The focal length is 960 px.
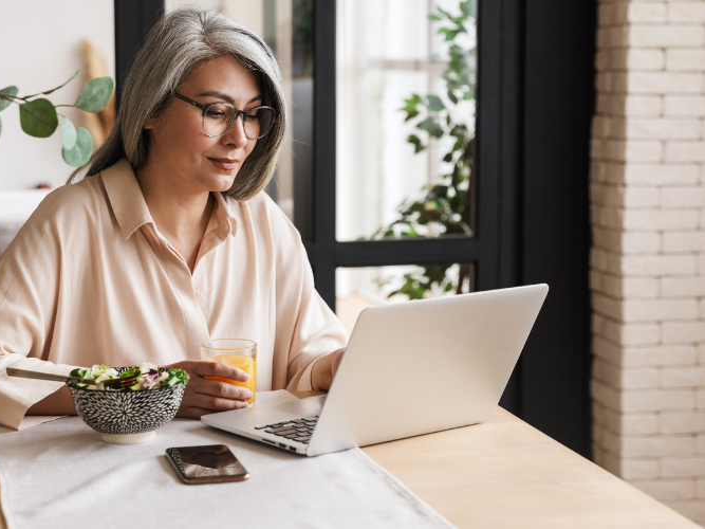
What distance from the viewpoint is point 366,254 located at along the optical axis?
275cm

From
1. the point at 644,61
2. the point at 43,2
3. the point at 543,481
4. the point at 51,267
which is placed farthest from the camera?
the point at 43,2

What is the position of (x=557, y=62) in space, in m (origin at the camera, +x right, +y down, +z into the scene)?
(0.58, -0.57, 2.74)

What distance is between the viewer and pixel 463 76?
2.80 meters

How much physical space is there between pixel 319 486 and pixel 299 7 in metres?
1.76

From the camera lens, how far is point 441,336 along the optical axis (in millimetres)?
1288

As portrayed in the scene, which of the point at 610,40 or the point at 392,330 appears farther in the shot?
the point at 610,40

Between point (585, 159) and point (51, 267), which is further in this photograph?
point (585, 159)

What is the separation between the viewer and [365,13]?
2689 millimetres

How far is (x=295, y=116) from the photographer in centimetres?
265

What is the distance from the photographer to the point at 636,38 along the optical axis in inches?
100

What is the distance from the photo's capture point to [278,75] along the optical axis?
1.88 m

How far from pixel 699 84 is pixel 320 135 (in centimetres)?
102

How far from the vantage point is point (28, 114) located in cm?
110

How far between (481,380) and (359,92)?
1498 mm

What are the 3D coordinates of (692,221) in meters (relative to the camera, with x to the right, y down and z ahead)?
(0.92, -0.12, 2.62)

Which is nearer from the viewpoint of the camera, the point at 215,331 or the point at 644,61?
the point at 215,331

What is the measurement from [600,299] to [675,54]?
0.71 metres

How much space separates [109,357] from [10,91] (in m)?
0.68

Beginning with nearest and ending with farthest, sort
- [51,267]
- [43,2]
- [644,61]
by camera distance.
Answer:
[51,267] < [644,61] < [43,2]

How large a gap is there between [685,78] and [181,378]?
1811 mm

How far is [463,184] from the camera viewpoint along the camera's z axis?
2836mm

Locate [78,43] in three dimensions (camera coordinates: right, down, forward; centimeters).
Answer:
(-146, -118, 509)
